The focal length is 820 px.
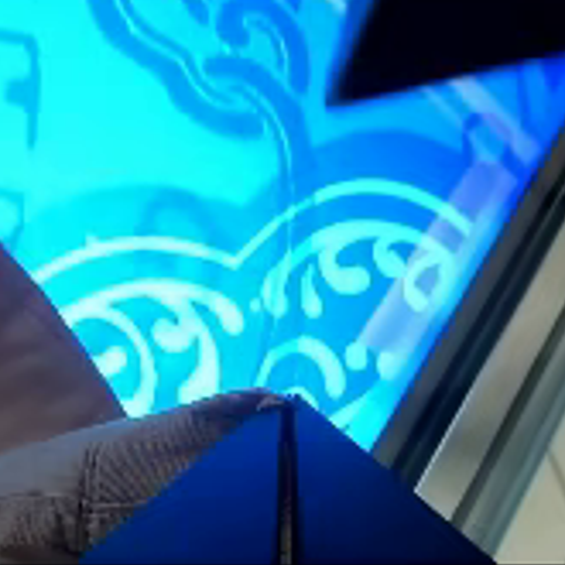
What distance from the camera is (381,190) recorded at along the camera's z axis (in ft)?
1.419

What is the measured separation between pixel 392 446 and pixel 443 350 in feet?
0.193

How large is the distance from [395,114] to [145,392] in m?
0.198

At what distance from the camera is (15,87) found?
1.150 feet

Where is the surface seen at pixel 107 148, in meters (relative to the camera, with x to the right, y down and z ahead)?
(-0.078, -0.060, 0.369)

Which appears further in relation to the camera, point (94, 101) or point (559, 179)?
point (559, 179)

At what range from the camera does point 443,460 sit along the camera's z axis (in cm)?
43.0

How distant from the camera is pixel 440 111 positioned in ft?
1.490

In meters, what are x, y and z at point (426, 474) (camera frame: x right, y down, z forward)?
(0.074, 0.098, 0.421)

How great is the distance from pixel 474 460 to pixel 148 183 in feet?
0.731

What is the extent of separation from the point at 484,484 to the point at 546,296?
0.112 metres

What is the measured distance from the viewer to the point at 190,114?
0.386 metres

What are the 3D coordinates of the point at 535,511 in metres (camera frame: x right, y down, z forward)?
(0.140, 0.127, 0.455)

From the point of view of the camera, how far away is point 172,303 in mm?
380

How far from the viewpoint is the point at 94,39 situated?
14.37 inches

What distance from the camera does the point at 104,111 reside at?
36.7 cm

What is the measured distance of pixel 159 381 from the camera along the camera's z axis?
375 mm

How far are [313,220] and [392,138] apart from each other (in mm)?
67

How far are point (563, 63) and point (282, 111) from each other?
19.5 cm
